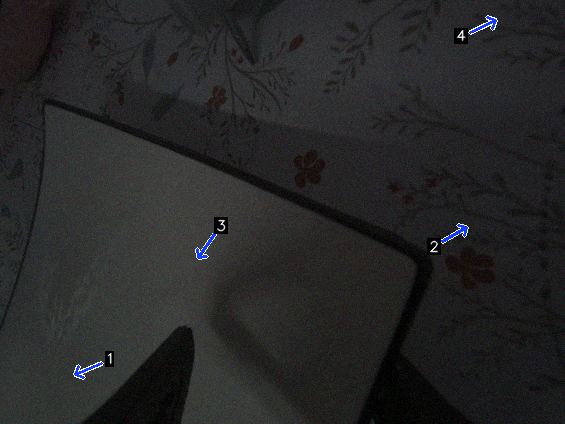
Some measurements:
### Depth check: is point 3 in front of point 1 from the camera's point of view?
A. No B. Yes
B. Yes

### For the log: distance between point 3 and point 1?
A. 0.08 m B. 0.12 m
B. 0.12 m

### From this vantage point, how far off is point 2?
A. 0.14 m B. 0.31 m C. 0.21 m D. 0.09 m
D. 0.09 m

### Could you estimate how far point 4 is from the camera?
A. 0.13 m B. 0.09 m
B. 0.09 m

